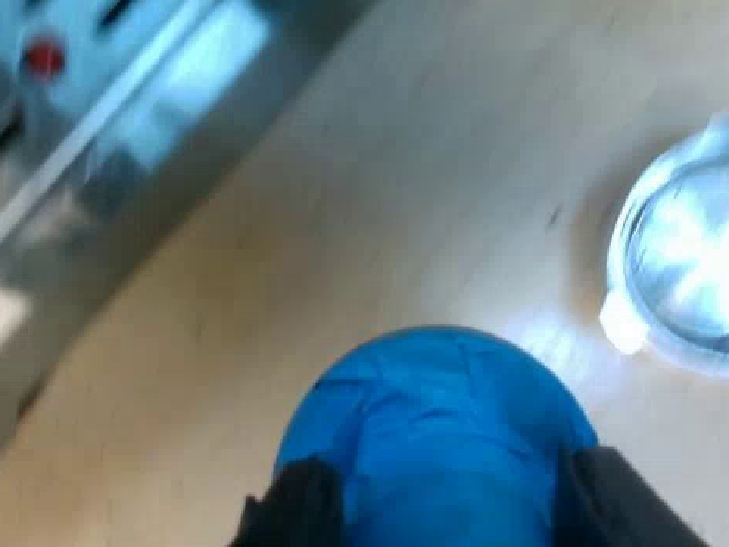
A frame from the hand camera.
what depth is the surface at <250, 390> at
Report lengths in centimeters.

26.6

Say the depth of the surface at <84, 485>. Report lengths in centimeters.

26.7

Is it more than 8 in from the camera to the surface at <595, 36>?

Yes

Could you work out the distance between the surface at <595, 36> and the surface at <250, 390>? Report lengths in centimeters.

13.9

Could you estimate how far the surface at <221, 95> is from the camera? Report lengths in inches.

8.7

